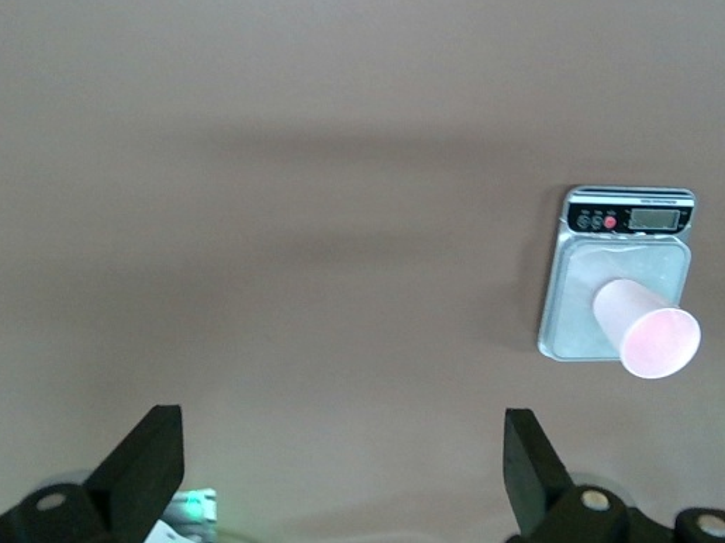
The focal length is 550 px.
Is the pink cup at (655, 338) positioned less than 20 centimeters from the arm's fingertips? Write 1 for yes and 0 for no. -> 0
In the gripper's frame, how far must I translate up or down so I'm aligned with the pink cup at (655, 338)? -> 8.1 centimeters down
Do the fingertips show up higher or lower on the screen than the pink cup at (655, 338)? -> lower
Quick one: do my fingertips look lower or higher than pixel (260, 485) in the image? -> higher
